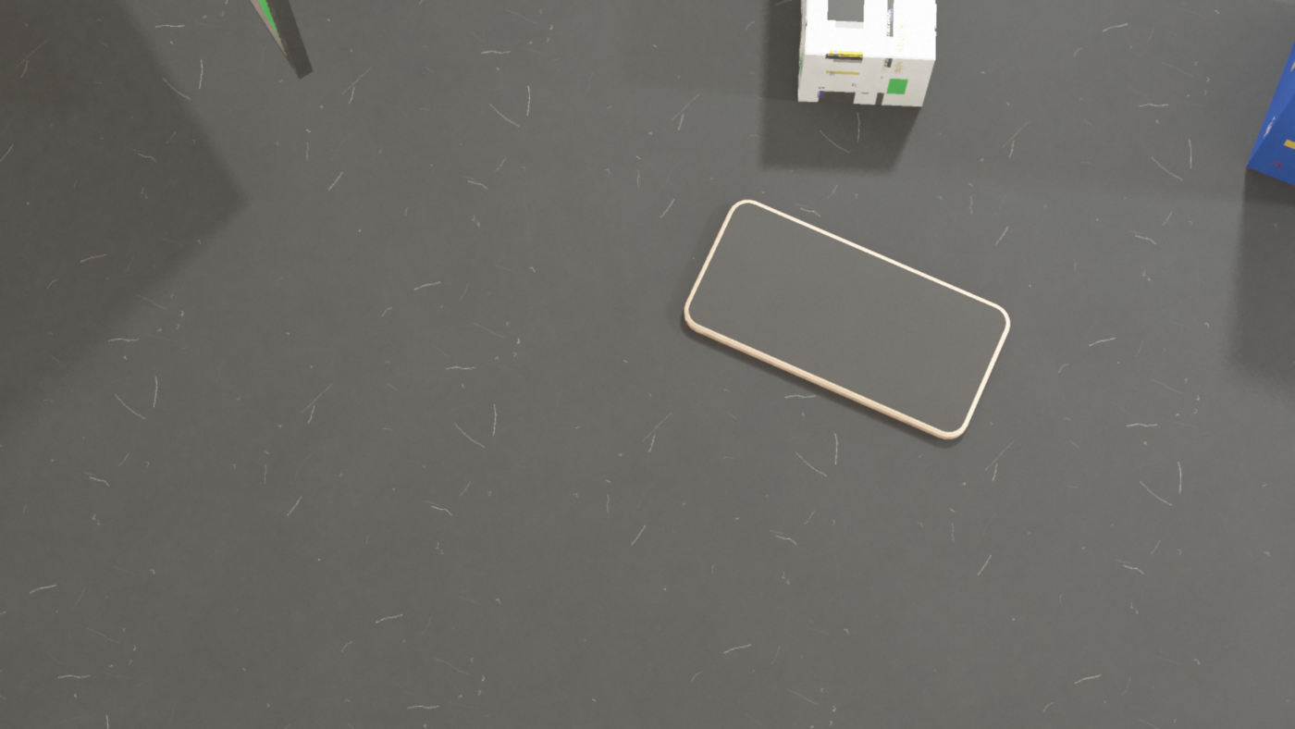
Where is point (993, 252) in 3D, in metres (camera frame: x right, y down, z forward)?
(0.183, -0.060, 1.339)

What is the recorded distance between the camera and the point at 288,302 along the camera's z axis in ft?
4.373

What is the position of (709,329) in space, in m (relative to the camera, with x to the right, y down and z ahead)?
(0.032, -0.018, 1.320)

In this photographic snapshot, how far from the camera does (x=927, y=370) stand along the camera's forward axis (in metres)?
1.314

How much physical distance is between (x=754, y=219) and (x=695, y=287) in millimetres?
49

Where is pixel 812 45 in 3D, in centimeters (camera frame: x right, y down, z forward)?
(8.5, -16.4, 129.8)

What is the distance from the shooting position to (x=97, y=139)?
135.8 centimetres

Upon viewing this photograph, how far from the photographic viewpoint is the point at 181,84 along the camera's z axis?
136.6cm

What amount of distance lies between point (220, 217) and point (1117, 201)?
478mm

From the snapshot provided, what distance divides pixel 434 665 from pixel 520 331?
18.1cm

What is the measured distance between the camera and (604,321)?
52.35 inches

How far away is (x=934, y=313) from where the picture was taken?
132.2 centimetres

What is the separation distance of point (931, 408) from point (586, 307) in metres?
0.188

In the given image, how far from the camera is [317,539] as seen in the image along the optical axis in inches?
51.15

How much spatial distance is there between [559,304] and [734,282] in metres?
0.093

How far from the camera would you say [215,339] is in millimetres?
1328

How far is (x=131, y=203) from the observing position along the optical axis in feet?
4.422

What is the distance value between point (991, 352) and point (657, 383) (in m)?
0.175
